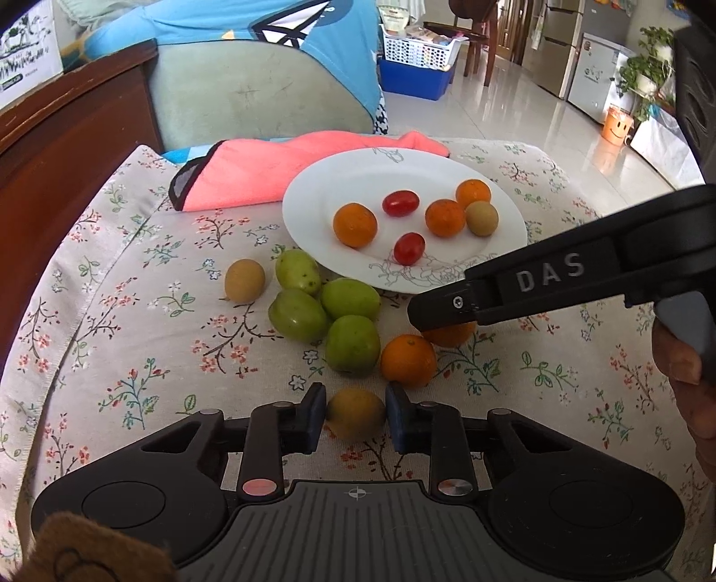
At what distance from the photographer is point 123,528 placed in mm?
39

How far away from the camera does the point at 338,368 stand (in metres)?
0.173

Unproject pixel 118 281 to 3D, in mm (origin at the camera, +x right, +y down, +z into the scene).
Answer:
(-201, -24, 226)

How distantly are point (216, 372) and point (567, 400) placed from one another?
0.707ft

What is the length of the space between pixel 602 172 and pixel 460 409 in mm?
1726

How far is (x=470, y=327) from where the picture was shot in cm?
17.4

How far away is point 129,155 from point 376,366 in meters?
0.394

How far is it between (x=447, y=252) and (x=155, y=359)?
0.219 m

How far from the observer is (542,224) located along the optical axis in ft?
0.946

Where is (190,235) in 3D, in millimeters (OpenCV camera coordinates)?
(-146, -65, 259)

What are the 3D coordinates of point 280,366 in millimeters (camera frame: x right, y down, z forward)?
(-45, 32, 187)

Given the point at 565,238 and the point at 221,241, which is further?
the point at 221,241

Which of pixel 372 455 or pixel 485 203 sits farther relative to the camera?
pixel 485 203

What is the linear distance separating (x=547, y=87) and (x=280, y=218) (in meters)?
3.379

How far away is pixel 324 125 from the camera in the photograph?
406mm

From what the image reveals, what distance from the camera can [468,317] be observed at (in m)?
0.134

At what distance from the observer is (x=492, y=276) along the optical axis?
0.097 m

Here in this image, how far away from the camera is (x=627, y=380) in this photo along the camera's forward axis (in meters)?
0.184

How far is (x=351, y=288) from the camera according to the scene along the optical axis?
0.640 feet

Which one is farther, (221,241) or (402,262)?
(221,241)

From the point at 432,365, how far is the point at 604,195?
1442 millimetres

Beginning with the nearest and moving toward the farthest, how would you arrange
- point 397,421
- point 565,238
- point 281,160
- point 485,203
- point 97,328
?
point 565,238 → point 397,421 → point 97,328 → point 485,203 → point 281,160

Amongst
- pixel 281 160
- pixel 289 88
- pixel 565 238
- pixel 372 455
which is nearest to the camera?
pixel 565 238
